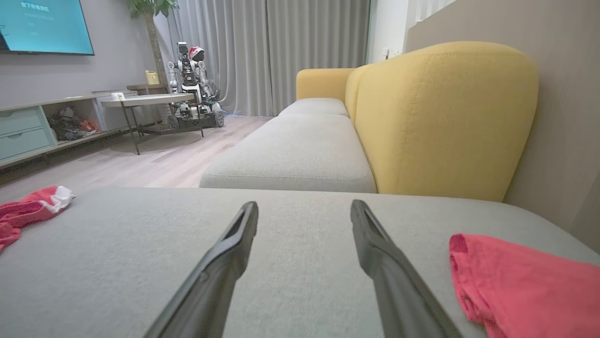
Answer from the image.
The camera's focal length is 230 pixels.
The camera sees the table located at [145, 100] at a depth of 2030 mm.
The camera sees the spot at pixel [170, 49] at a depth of 3633 mm.
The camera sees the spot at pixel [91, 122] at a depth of 2305 mm.
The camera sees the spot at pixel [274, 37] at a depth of 3665 mm.
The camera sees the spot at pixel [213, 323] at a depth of 65 mm.
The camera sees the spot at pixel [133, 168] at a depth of 1780 mm.
